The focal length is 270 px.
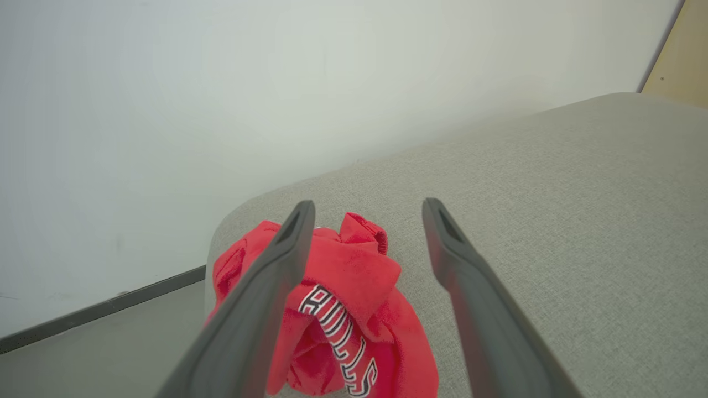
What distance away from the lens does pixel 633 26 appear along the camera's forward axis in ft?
2.383

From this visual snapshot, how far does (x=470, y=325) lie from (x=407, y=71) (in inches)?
24.18

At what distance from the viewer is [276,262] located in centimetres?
7.9

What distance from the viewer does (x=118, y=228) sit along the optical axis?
1.982 feet

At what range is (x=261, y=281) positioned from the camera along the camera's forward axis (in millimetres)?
72

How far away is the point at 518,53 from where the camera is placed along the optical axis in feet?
2.165

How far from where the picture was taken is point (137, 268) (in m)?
0.698

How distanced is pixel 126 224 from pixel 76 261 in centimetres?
16.9

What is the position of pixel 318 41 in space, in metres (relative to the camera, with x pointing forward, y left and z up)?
(0.494, 0.066, 0.282)

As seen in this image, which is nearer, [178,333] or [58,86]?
[58,86]

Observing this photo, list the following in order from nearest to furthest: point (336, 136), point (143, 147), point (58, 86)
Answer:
point (58, 86), point (143, 147), point (336, 136)

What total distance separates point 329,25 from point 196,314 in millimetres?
642

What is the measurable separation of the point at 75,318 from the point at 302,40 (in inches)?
30.76

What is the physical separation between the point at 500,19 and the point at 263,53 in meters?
0.506

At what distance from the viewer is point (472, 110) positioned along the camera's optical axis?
2.403 ft

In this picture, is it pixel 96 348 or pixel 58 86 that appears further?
pixel 96 348

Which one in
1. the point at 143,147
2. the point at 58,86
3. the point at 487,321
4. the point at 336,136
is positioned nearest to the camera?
the point at 487,321

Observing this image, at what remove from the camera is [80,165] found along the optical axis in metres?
0.490

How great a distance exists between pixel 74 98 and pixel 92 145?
88 mm

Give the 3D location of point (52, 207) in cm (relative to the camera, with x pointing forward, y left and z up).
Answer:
(52.0, 60.5, -2.1)

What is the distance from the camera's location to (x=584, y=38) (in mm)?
697

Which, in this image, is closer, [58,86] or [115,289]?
[58,86]

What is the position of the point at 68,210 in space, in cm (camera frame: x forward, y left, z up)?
(53.7, 58.7, -2.8)
